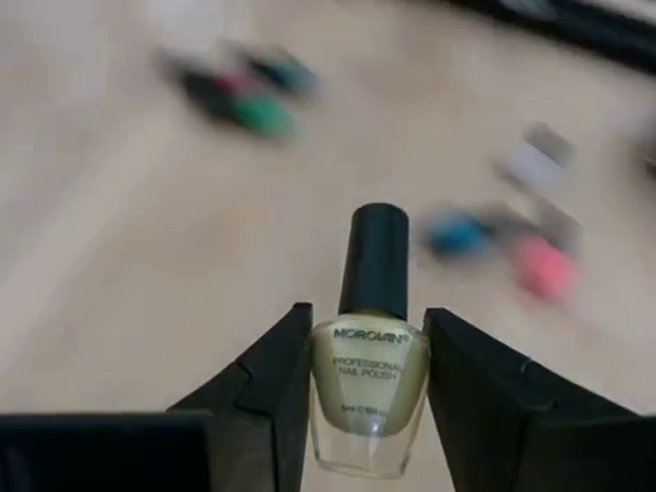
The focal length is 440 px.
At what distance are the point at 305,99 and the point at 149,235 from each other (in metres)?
0.15

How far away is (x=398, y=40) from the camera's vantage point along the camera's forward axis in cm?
37.6

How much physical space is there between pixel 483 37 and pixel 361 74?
0.15 metres

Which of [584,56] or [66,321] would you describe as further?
[584,56]

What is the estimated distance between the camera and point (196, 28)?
1.066 feet

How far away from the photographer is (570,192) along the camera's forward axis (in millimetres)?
308

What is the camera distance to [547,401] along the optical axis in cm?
6.1

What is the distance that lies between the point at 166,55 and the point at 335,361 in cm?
28.9

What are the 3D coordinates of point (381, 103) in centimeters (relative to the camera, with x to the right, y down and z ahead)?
(3.9, -10.3, 32.0)

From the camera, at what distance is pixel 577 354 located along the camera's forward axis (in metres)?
0.23

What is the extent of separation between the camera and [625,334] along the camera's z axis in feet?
0.81

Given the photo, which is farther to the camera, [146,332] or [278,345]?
[146,332]

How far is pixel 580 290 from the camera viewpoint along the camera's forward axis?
25.9cm

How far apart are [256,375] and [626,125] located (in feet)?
1.38

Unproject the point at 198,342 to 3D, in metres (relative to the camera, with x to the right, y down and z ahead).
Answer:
(-0.058, 0.043, 0.195)

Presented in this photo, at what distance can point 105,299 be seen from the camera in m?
0.20

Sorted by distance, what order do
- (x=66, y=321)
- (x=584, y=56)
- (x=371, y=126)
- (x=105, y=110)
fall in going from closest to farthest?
(x=66, y=321) → (x=105, y=110) → (x=371, y=126) → (x=584, y=56)
